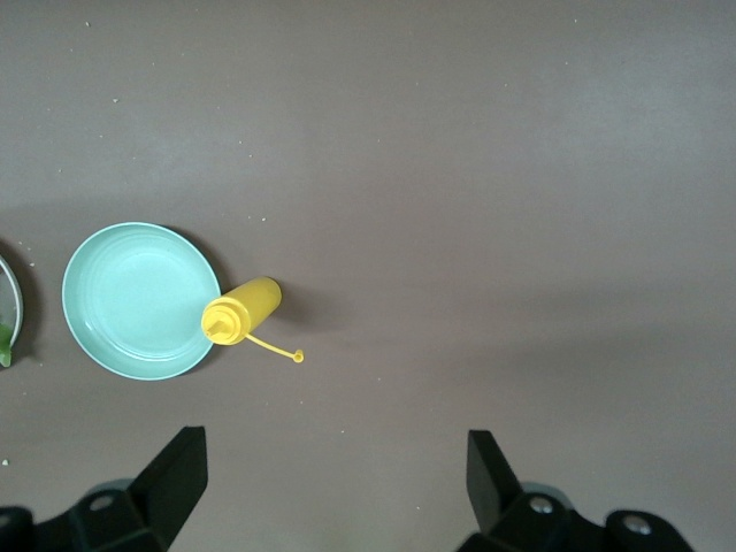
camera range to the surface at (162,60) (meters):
0.52
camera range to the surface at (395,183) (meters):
0.53
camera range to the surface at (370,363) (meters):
0.57
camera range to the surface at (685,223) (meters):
0.53
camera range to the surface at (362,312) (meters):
0.56
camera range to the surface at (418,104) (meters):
0.52
